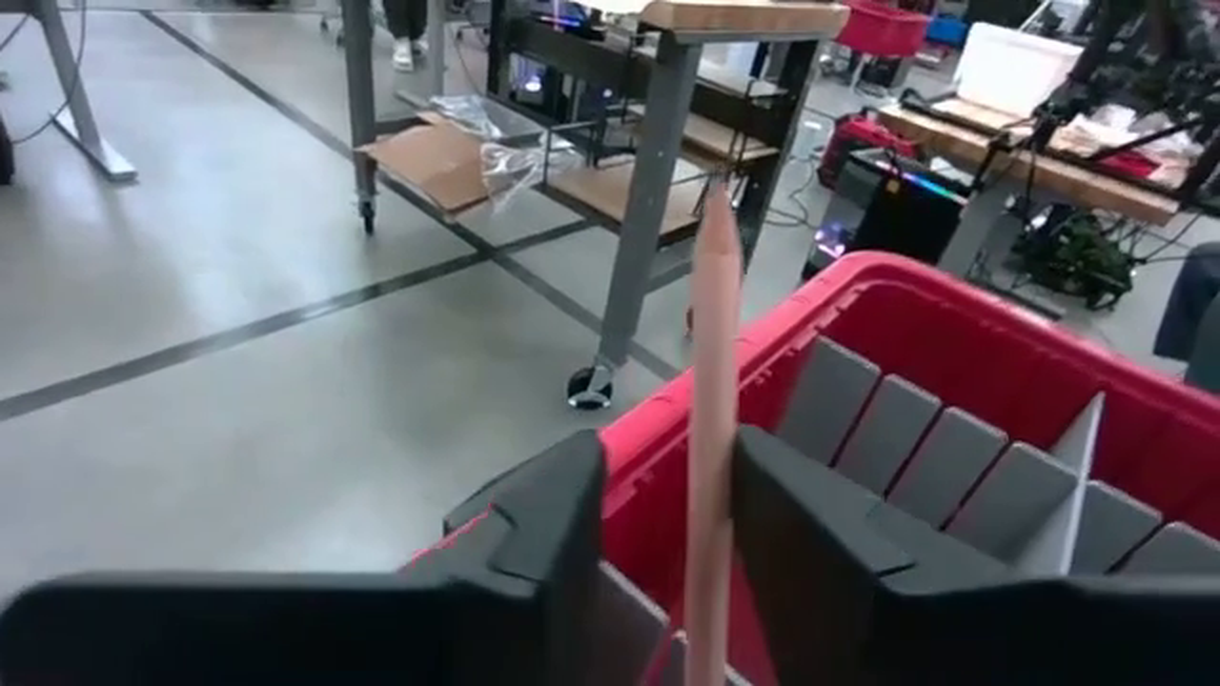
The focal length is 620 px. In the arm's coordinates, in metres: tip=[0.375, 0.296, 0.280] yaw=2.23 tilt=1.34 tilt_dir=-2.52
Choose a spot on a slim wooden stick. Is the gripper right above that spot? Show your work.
Slim wooden stick: pixel (717, 244)
Spot straight below the gripper: (671, 455)
Offset right in the image ≈ -0.001 m
Offset up in the image ≈ 0.004 m
Image right, in the arm's axes = (cos(yaw), sin(yaw)) = (cos(2.23), sin(2.23)) = (-0.612, 0.790)
Image up, in the arm's axes = (-sin(yaw), cos(yaw)) = (-0.790, -0.612)
Move = offset right * image right + offset up * image up = -0.001 * (-0.612, 0.790) + 0.004 * (-0.790, -0.612) = (-0.003, -0.003) m
New position = tip + move = (0.375, 0.296) + (-0.003, -0.003) = (0.372, 0.293) m
Length of the move = sqrt((-0.003)^2 + (-0.003)^2) = 0.004 m
Lined up (within 0.02 m)? 0.004 < 0.02, so yes
